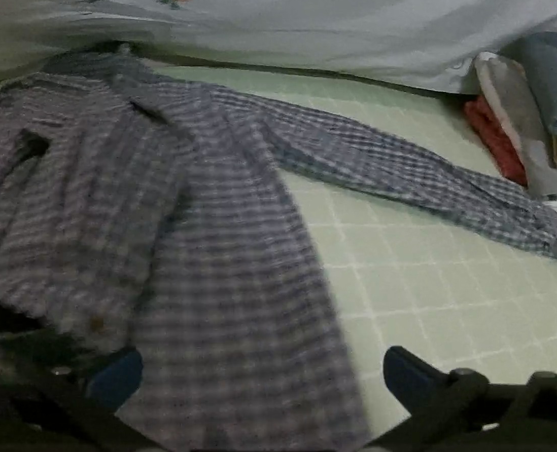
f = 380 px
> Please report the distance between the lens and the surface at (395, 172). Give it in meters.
0.41
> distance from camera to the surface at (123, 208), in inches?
12
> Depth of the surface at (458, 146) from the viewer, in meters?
0.52
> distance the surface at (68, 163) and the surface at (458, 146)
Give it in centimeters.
51
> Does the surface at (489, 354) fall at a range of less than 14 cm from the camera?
No.
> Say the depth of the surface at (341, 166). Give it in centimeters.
37
